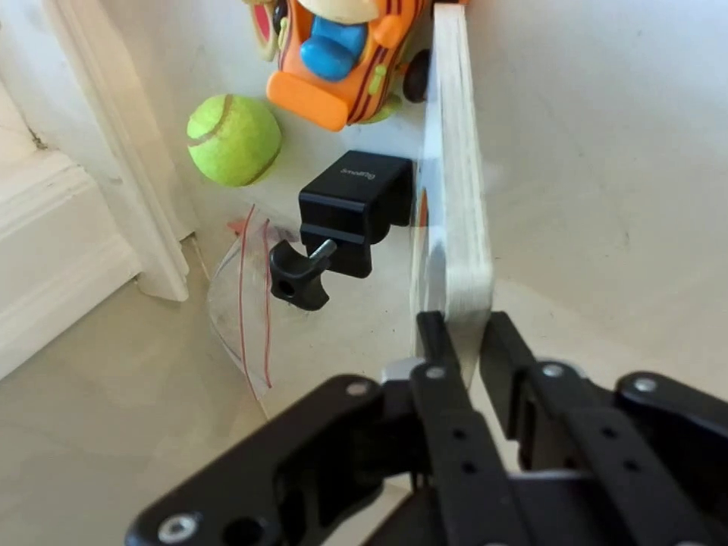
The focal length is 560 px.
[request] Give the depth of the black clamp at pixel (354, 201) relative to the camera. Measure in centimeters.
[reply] Estimated at 33.4 centimeters.
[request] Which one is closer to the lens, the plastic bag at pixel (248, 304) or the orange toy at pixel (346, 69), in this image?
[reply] The orange toy is the nearer one.
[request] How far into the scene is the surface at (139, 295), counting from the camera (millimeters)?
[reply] 522 millimeters, roughly.
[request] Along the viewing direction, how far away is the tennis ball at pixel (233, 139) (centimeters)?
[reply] Depth: 37.5 centimeters.
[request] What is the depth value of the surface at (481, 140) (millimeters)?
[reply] 342 millimeters, roughly.
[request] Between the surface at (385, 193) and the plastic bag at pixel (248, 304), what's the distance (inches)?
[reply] Around 5.5 inches.
